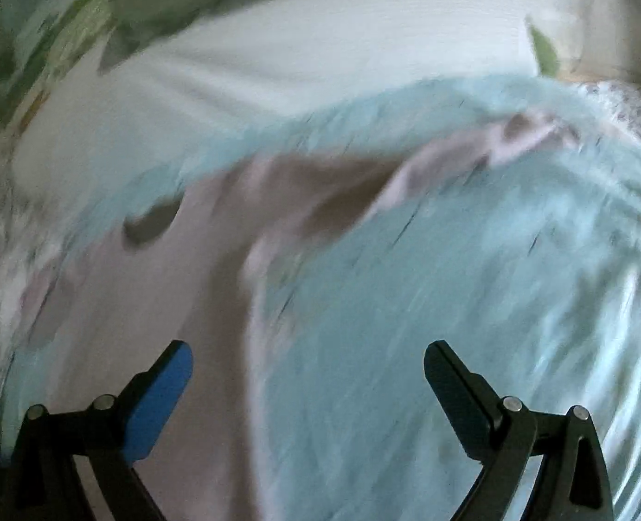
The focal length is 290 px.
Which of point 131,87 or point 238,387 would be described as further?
point 131,87

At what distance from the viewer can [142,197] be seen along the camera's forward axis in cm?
57.8

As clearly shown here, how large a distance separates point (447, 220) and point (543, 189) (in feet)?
0.387

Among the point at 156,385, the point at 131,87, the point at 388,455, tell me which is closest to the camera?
the point at 156,385

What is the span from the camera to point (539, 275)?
176mm

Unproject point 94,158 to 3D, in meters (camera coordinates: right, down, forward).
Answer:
(-0.546, -0.251, 0.502)

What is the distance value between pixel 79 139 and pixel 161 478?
0.720 metres

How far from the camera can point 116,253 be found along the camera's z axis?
1.620ft

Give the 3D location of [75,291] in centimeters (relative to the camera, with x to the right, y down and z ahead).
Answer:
(-58.5, 7.3, 49.6)

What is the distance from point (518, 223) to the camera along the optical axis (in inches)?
8.39

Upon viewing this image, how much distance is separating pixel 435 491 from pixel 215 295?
0.967 feet

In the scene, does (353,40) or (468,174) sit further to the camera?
(353,40)

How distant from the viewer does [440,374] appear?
9.3 centimetres

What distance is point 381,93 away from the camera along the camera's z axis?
0.462 m

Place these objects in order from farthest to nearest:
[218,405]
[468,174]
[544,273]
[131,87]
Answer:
[131,87] > [468,174] > [218,405] > [544,273]

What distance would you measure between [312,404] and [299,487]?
0.206ft

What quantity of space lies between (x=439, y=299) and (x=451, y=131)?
0.808ft

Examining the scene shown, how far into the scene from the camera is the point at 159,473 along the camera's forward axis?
7.10 inches

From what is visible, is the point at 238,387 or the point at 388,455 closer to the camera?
the point at 388,455

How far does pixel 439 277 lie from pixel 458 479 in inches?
6.01

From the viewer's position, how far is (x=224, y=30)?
38.4 cm

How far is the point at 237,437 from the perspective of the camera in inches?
7.31

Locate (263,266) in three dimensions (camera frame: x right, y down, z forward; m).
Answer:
(-0.065, 0.007, 0.319)
